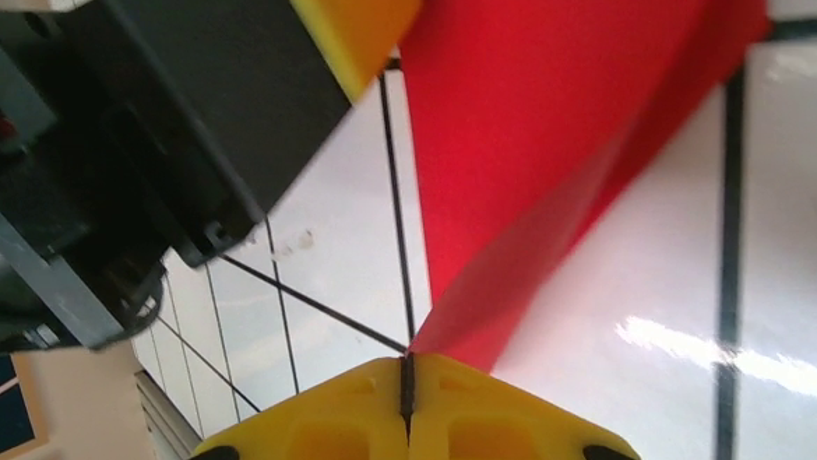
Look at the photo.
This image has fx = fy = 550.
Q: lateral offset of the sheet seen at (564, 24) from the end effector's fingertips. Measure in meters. Close to 0.034 metres to the right.
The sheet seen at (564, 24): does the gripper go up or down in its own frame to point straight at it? Shift up.
